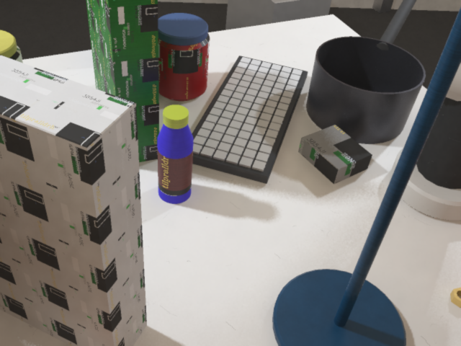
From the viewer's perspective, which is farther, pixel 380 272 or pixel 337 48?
pixel 337 48

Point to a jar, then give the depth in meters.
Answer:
(182, 56), 0.779 meters

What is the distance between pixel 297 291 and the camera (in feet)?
1.868

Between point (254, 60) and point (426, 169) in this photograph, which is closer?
point (426, 169)

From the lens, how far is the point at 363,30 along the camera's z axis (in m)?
3.180

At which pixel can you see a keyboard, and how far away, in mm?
[248,119], 792 mm

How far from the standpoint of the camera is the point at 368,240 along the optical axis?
1.484 feet

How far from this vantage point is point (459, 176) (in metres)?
0.670

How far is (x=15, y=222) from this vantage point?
406 mm

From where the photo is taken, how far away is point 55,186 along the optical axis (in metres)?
0.351

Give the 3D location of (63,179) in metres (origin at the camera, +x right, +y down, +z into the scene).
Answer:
(-0.111, 0.004, 0.341)

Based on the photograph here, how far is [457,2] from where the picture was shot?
3.472 metres

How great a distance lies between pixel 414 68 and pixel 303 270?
0.410 meters

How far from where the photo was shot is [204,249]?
0.620 metres

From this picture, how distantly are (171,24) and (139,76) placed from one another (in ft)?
0.631

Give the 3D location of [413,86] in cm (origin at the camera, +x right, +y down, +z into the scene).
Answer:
(29.4, -14.0, 82.6)

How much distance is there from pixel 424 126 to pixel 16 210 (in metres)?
0.310

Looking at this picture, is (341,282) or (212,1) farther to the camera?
(212,1)

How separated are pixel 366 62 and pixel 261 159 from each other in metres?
0.301
